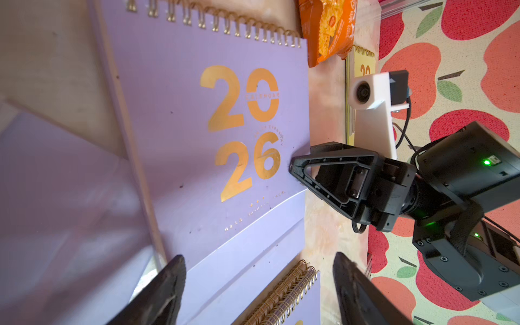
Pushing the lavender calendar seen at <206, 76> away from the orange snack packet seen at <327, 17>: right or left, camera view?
Left.
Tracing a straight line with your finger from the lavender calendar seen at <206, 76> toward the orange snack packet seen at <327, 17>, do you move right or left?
Right.
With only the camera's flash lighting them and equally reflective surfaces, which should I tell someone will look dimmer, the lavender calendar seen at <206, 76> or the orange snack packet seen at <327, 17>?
The orange snack packet.
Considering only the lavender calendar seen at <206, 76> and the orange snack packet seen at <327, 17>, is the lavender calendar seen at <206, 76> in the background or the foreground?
The foreground.
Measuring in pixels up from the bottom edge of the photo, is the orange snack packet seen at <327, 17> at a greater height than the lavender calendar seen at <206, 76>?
Yes.
